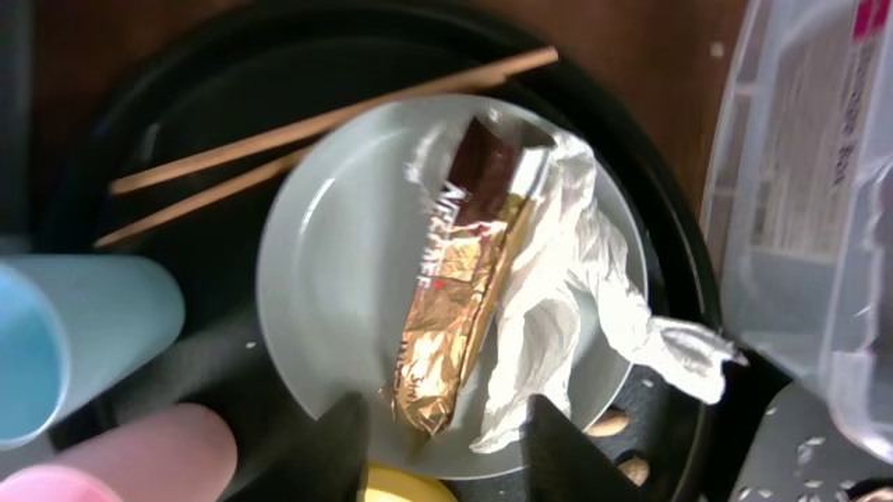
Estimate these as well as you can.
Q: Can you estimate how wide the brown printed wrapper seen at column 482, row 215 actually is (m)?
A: 0.037 m
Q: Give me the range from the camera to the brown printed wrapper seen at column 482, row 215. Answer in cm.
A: 18.4 cm
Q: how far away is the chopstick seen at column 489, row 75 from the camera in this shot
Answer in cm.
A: 20.6 cm
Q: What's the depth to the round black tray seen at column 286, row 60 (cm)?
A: 23.7 cm
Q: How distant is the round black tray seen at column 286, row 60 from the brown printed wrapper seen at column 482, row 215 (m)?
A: 0.140 m
